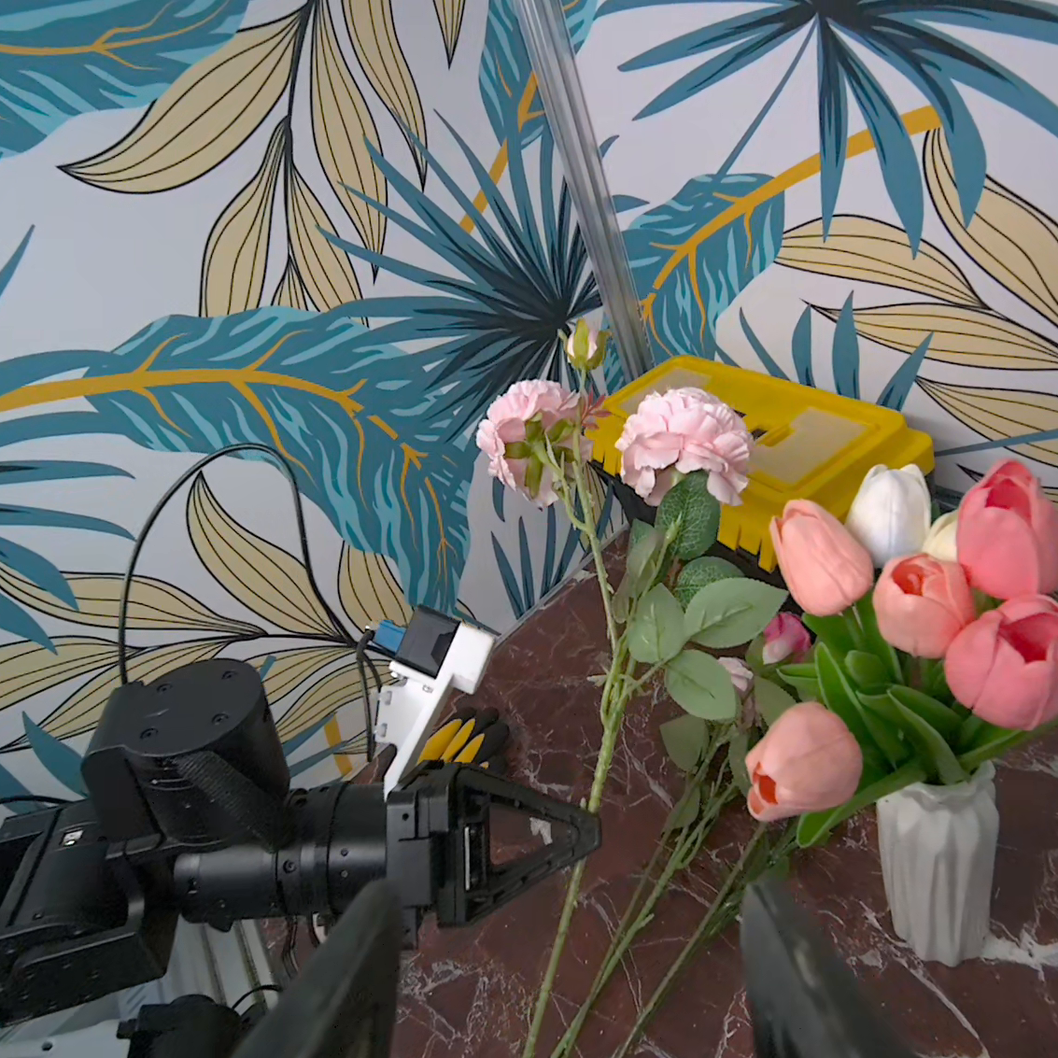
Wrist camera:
Q1. If the image were flipped so that up becomes down, which side of the pink tulip at [1014, 651] would the bloom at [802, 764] be on, left or right?
A1. left

Q2. A tight bounding box around the bloom must grow to also include the pink tulip at [1014, 651]. Which side edge has to be pushed outward, the right or left one?
A2. right

Q3. Suppose two copies of the white ribbed vase slid sideways at the same speed in opposite directions. Which way, right or left, is the one that exits the photo last going?
A3. left

Q4. If the gripper always grabs whichever remaining object is closest to the camera, would it grab the white ribbed vase earlier than the bloom?
A4. no

Q5. If this photo were converted to a disparity image with closer points shown lighter, which would be darker, the bloom or the white ribbed vase?
A5. the white ribbed vase

Q6. To push the white tulip at [890, 511] off the farther of the photo's left and right edges, which side of it do I poke, right or left?
A6. right

